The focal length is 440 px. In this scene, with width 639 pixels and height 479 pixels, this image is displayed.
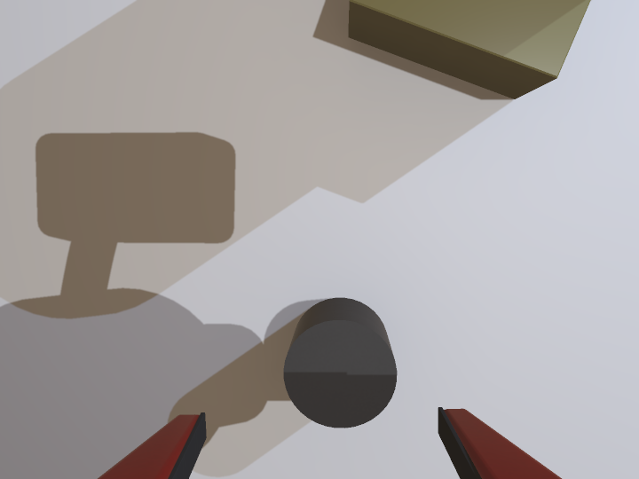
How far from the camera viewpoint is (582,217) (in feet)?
0.513

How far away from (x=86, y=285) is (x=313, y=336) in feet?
0.309

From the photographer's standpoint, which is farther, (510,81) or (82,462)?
(82,462)

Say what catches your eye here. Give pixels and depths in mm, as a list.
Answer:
- cylinder [340,364]: 139 mm

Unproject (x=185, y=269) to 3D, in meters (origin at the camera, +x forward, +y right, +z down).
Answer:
(0.166, -0.051, 0.011)

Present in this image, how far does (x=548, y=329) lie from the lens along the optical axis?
0.531 feet

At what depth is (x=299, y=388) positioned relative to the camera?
141 millimetres

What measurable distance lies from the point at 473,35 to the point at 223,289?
0.118 meters

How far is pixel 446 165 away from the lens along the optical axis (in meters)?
0.157

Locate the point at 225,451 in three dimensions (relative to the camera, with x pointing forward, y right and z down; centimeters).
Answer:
(17.5, -3.7, 8.4)

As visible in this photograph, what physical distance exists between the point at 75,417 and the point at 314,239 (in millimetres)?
120

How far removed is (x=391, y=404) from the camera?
0.169 metres

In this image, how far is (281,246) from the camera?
0.536 feet

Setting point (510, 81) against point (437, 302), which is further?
point (437, 302)

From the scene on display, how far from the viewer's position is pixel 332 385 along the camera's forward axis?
0.140 m

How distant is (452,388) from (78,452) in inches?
5.97

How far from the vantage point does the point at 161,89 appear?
0.159m
